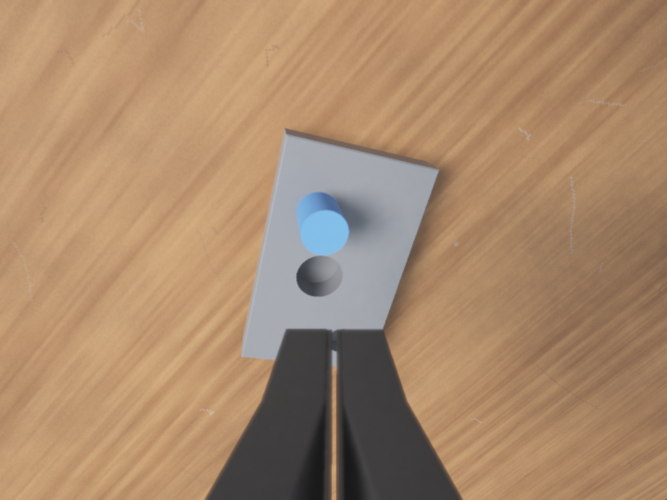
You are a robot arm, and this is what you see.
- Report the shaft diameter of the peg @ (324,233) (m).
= 0.014
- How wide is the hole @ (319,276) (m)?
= 0.017
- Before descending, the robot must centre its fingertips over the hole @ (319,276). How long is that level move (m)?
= 0.015
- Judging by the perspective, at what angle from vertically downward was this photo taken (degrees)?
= 27
